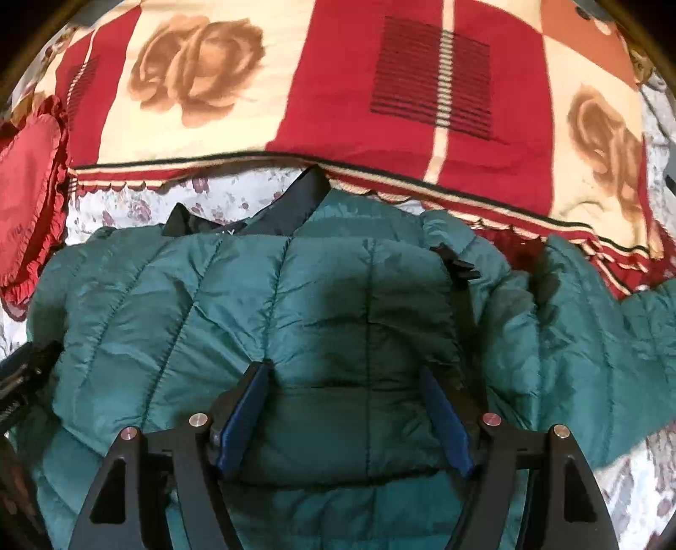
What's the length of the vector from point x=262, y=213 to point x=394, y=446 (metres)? 0.195 m
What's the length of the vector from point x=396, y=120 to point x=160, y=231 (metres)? 0.249 m
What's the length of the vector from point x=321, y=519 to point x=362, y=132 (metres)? 0.253 m
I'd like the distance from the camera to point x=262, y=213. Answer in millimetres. 205 mm
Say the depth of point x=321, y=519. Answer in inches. 2.7 in
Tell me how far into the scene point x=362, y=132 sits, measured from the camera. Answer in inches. 7.4 in
